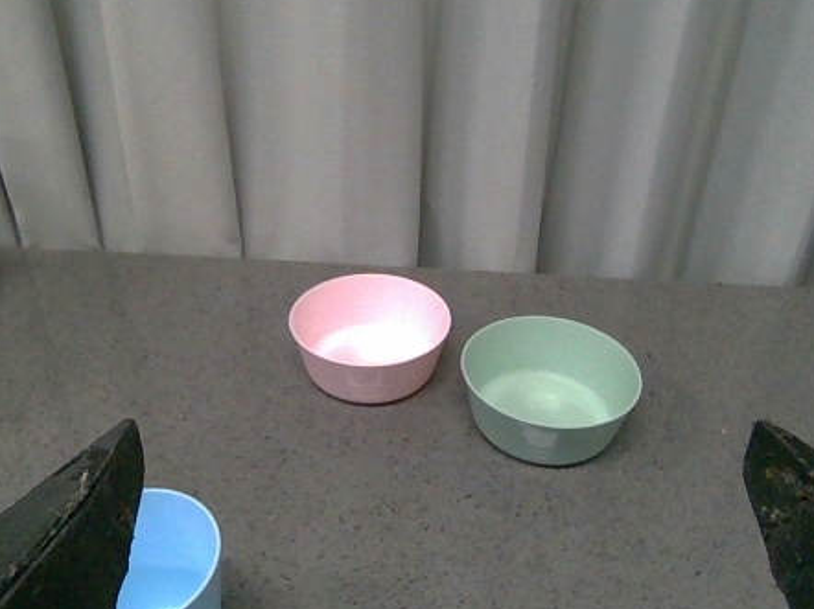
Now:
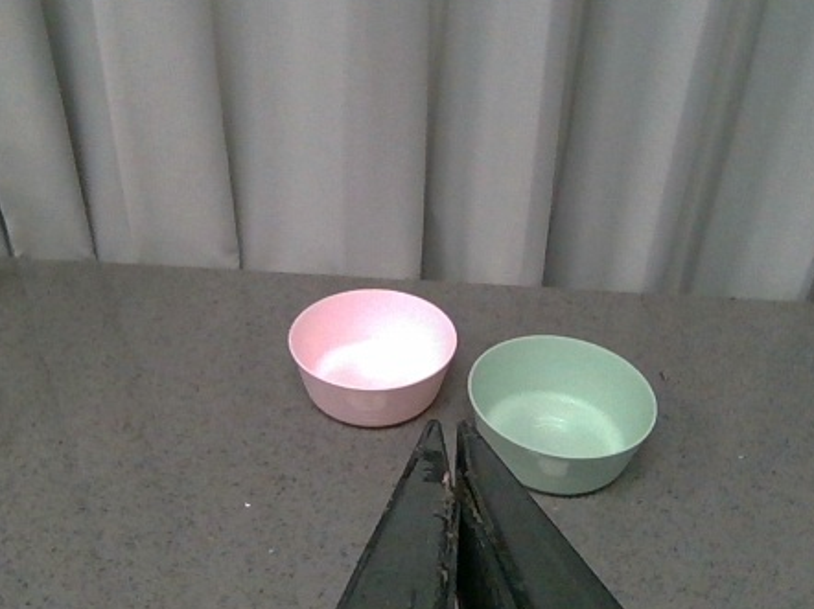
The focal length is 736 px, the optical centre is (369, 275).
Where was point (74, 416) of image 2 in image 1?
[83, 395]
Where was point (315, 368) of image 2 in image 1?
[315, 348]
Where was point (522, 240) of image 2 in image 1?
[515, 227]
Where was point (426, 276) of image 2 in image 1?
[422, 263]
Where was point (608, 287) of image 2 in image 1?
[599, 274]
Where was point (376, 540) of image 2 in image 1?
on the gripper
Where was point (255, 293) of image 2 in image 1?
[256, 280]
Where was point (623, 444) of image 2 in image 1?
[608, 416]
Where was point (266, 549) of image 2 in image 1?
[267, 515]
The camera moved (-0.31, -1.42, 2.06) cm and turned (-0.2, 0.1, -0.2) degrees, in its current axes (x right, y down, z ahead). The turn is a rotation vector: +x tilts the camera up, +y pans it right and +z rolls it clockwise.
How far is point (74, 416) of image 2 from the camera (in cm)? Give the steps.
Same point in image 1: (83, 395)
Lens distortion: small
With the camera's turn undone = (83, 395) rotated by (0.2, -0.1, 0.2) degrees = (81, 391)
Shift in y = 391 - 416 = -25 px
Pixels from centre = 391 - 275 = 116 px
Depth = (focal length · move down - pixels from centre · move ahead) / shift = (736 · (-1.42) - 116 · 2.06) / (-25) = (-1045.12 - 238.96) / (-25) = -1284.08 / (-25) = 51.4 cm
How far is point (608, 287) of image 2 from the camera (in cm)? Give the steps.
Same point in image 1: (599, 274)
Lens distortion: small
With the camera's turn undone = (599, 274) rotated by (0.2, -0.1, 0.2) degrees = (598, 272)
Shift in y = 272 - 287 = -15 px
Pixels from centre = 272 - 275 = -3 px
Depth = (focal length · move down - pixels from centre · move ahead) / shift = (736 · (-1.42) - (-3) · 2.06) / (-15) = (-1045.12 - (-6.18)) / (-15) = -1038.94 / (-15) = 69.3 cm
